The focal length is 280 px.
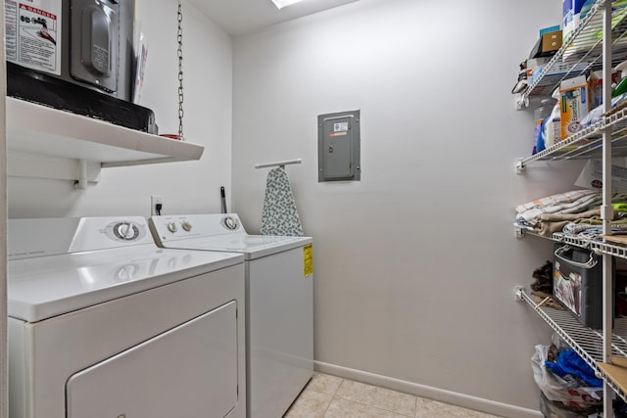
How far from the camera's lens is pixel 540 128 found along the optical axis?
141 cm

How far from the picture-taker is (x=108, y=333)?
717 mm

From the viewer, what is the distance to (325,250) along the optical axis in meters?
2.01

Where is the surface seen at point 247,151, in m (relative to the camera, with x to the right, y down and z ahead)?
(-0.53, -0.46, 2.29)

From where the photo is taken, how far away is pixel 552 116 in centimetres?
126

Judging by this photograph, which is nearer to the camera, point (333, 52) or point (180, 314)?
point (180, 314)

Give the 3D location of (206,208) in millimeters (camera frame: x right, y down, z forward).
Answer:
(-794, -7, 2105)

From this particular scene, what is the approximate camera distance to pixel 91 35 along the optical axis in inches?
36.1

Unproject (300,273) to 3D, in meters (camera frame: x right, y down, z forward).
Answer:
(-0.08, 0.40, 1.77)

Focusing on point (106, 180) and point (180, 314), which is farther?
point (106, 180)

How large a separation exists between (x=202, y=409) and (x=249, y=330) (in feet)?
1.10

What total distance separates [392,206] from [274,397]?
1.27 m

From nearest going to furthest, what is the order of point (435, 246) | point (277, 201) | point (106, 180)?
point (106, 180)
point (435, 246)
point (277, 201)

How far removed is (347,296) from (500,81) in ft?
5.20

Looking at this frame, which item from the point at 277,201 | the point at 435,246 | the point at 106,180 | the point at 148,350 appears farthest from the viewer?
the point at 277,201

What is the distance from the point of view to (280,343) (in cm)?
152

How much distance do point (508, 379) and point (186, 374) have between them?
1684 mm

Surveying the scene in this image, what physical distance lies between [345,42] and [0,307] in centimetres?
213

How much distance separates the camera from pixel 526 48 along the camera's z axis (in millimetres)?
1549

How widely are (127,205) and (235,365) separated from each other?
105cm

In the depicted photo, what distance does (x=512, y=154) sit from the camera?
1.58 m

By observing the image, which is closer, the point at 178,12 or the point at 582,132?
the point at 582,132

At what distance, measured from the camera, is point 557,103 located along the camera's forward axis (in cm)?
123
